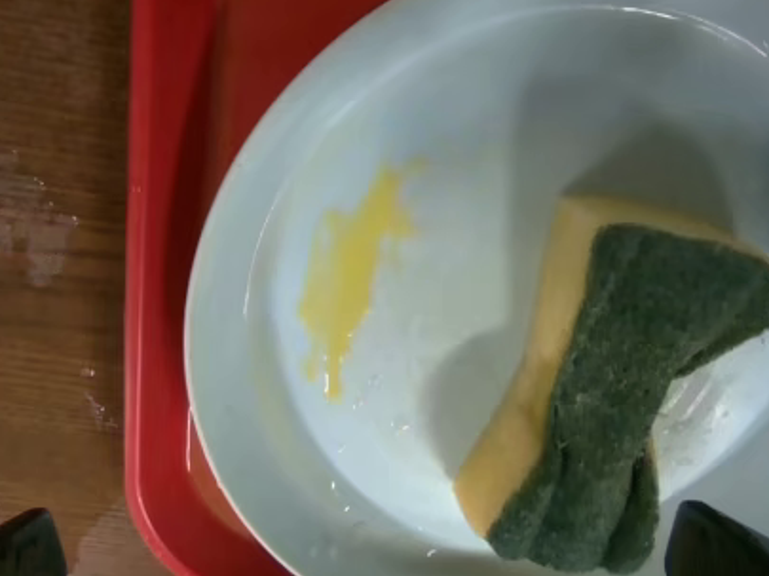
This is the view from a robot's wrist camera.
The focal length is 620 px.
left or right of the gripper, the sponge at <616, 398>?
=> right
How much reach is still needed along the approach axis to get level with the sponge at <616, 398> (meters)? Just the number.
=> 0.052
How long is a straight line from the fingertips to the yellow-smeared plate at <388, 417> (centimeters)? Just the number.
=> 8.5
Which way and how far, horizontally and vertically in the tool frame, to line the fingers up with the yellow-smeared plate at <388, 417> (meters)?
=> 0.006 right, 0.031 down
